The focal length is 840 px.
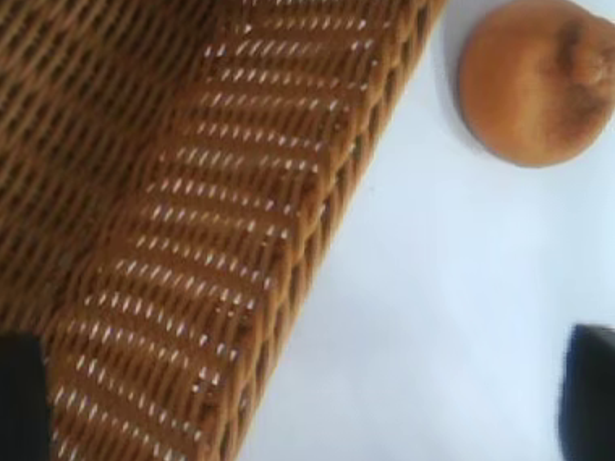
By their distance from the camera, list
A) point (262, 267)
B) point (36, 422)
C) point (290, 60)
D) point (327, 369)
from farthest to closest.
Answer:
point (327, 369)
point (290, 60)
point (262, 267)
point (36, 422)

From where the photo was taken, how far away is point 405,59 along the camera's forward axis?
0.883 ft

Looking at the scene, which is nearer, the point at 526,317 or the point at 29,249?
the point at 29,249

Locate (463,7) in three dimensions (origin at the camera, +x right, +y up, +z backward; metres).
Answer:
(0.081, 0.115, -0.429)

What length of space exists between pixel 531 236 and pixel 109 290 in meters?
0.28

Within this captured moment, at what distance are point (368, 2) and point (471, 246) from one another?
20.0 centimetres

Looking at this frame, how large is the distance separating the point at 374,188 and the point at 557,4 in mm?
136

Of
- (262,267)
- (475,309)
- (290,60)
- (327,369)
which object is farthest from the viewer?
(475,309)

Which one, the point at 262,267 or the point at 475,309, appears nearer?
the point at 262,267

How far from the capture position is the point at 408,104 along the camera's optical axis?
0.41m

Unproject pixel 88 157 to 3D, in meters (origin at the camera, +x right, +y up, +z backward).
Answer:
(-0.076, 0.025, -0.291)

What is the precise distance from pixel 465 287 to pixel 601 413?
342 millimetres

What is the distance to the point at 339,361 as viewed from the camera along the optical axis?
39.6 cm

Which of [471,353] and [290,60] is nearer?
[290,60]

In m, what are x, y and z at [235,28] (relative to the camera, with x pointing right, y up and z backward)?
(-0.027, 0.077, -0.316)

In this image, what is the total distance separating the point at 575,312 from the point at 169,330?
1.086 feet

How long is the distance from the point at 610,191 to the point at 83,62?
0.37 m

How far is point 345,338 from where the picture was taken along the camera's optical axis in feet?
1.30

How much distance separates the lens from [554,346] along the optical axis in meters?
0.51

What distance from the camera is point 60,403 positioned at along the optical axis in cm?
27.4

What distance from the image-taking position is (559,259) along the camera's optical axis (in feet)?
1.65

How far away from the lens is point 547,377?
505 millimetres

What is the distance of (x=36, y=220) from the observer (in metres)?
0.28
